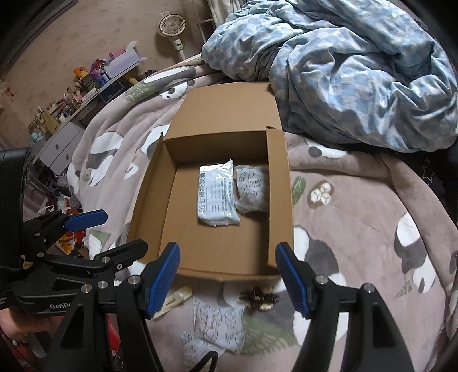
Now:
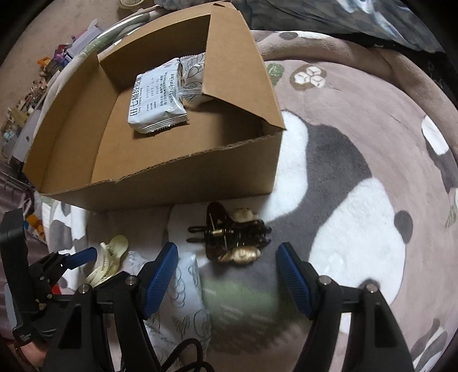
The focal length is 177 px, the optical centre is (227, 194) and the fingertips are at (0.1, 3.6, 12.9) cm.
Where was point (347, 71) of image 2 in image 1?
[351, 185]
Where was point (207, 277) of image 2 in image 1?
[244, 313]
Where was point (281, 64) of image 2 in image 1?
[304, 178]
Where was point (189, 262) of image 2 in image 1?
[240, 309]
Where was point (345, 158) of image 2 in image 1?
[325, 262]
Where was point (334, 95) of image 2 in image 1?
[333, 213]
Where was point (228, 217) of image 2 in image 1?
[261, 290]
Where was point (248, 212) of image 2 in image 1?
[270, 288]
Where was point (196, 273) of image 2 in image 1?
[242, 314]
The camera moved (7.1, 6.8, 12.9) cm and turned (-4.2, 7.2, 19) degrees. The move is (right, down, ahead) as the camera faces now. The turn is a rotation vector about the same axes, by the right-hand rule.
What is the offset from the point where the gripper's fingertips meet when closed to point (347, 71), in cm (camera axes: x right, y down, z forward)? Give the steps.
Match in image 1: (351, 185)
Lens distortion: too large to triangulate
Estimated depth: about 14.6 cm
Right of the camera: about 15.7 cm
Down from the camera: about -16.1 cm
Offset = (right, down, depth) - fingertips = (15.7, -16.1, 14.6) - (0.1, 3.6, 12.9) = (15.6, -19.7, 1.7) cm
If I closed now, would that point be between the fingertips? no
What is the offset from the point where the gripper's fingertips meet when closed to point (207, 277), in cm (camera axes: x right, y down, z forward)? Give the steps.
Match in image 1: (244, 313)
Lens distortion: too large to triangulate
Estimated depth: about 14.5 cm
Right of the camera: about -1.8 cm
Down from the camera: about 7.5 cm
Offset = (right, down, depth) - fingertips = (-1.8, 7.5, 14.5) - (0.1, 3.6, 12.9) = (-1.9, 3.9, 1.6) cm
If I closed now, would that point be between the fingertips? no
